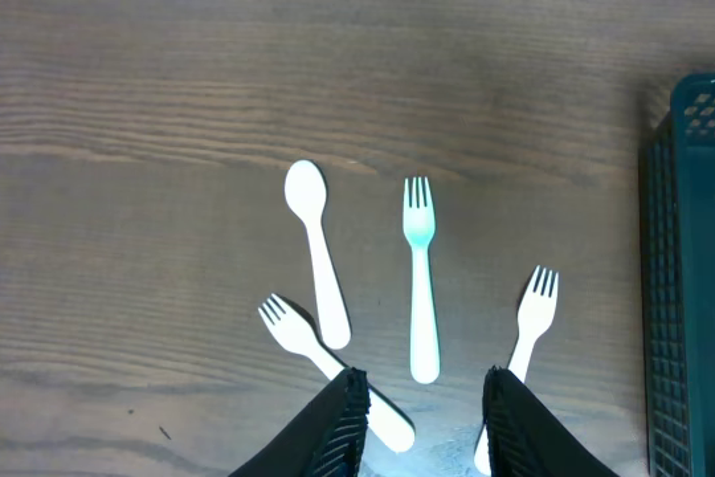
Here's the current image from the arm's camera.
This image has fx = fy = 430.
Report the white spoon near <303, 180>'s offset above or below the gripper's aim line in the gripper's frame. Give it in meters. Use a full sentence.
The up/down offset of the white spoon near <303, 180> from the tool axis, in the gripper's frame, is 0.043 m down.
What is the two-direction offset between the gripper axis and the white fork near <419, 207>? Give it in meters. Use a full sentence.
To line the gripper up with the white fork near <419, 207> in its own frame, it should move 0.001 m left and 0.059 m down.
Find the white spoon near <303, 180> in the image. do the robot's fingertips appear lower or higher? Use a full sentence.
The robot's fingertips are lower in the image.
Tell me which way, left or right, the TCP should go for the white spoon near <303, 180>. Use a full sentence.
Relative to the end effector, the white spoon near <303, 180> falls on the left.
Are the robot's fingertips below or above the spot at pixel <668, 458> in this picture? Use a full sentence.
The robot's fingertips appear above the spot at pixel <668, 458> in the picture.
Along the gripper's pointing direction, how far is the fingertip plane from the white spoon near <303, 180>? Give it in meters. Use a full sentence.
The approach depth from the fingertips to the white spoon near <303, 180> is about 0.277 m.
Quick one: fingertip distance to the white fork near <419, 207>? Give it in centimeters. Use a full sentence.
Distance from the claw tips to the white fork near <419, 207> is estimated at 26.2 cm.
